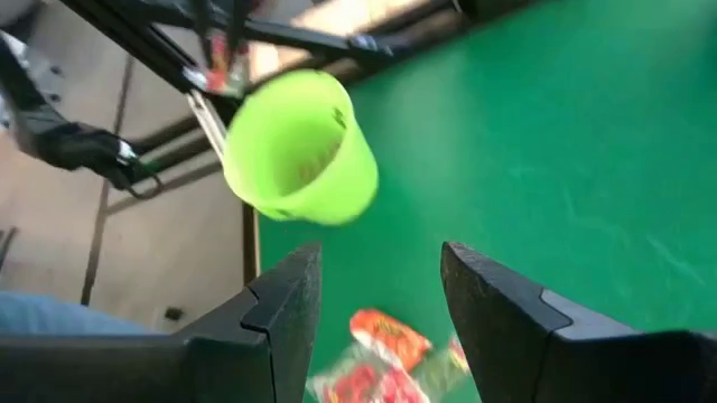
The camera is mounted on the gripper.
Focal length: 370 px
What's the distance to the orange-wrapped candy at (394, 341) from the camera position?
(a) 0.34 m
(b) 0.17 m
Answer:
(a)
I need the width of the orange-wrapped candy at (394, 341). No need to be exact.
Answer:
0.04 m
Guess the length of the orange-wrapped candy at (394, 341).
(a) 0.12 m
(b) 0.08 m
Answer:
(b)
